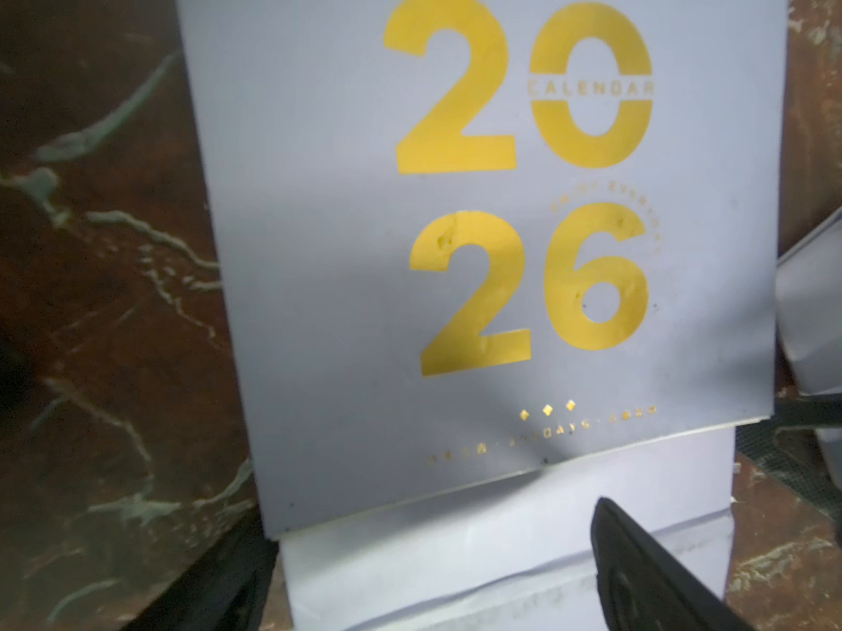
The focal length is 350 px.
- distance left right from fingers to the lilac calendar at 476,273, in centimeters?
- Right: 1.1 centimeters
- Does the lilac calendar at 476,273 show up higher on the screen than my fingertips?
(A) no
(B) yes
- B
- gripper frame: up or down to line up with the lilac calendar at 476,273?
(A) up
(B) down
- A
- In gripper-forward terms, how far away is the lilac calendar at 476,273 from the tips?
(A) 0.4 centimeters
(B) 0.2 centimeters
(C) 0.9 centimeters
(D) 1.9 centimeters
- D
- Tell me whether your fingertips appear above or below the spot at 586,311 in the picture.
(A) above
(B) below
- B
